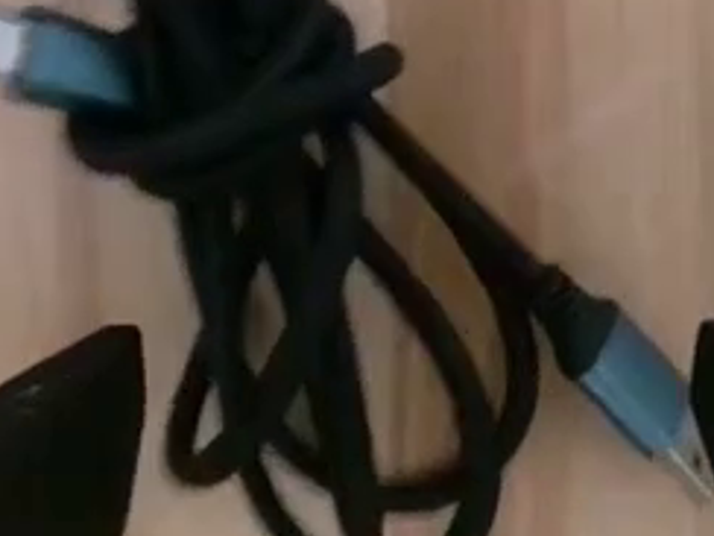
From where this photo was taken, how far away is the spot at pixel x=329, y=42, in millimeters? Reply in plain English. The spot at pixel x=329, y=42 appears at a camera distance of 115 mm.
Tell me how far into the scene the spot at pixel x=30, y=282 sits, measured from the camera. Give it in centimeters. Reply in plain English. The range from the camera to the spot at pixel x=30, y=282 is 12.8 cm.
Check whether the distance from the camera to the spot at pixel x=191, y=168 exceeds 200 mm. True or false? False
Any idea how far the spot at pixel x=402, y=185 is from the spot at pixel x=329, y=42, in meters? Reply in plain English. A string stretched from the spot at pixel x=402, y=185 to the spot at pixel x=329, y=42 would measure 0.026 m.
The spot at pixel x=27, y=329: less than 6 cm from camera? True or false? False
